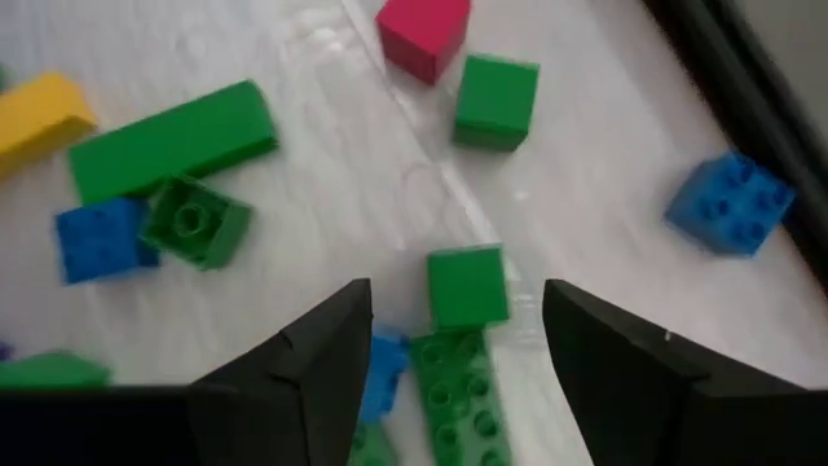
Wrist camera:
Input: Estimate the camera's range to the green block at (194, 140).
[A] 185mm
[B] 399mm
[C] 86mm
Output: A
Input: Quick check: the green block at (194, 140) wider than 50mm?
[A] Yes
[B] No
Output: B
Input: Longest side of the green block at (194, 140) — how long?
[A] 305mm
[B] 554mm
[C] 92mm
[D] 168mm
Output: C
